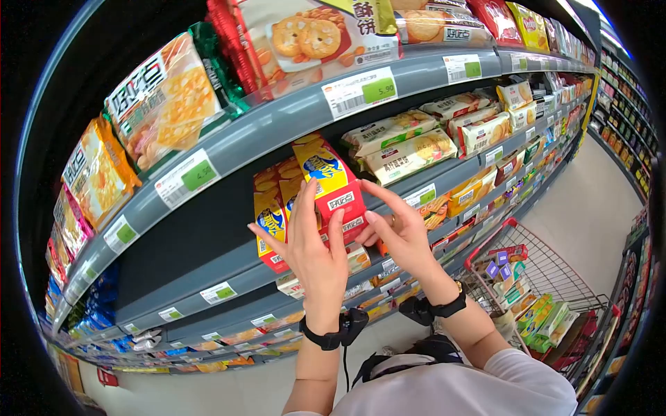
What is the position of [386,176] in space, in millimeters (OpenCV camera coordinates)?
(82, -57, 374)

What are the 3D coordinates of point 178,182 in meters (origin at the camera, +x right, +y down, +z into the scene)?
(-0.173, -0.027, 0.180)

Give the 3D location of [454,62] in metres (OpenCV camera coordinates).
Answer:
(0.152, -0.194, 0.205)

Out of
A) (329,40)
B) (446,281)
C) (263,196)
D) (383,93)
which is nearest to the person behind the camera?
(329,40)

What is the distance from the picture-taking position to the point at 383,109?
0.60m

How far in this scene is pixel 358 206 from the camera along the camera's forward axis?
10.83 inches

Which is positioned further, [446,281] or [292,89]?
[446,281]

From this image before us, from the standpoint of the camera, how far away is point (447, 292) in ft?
0.88

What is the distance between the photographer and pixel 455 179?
0.41 metres

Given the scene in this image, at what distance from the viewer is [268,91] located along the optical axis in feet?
0.57

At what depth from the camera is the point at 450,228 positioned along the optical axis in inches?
23.93

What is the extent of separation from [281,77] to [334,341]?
1.098 ft

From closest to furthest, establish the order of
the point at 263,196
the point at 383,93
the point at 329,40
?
the point at 329,40
the point at 383,93
the point at 263,196

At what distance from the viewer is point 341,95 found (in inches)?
7.72

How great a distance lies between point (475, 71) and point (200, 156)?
1.225ft

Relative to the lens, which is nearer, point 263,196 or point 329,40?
point 329,40

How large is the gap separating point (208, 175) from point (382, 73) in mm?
215

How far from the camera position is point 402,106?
2.016 feet

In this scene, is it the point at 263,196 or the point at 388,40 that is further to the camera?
the point at 263,196

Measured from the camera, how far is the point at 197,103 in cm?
14.9

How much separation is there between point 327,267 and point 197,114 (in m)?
0.21

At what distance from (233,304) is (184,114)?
0.56 meters

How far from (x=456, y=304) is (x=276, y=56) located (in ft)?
1.25
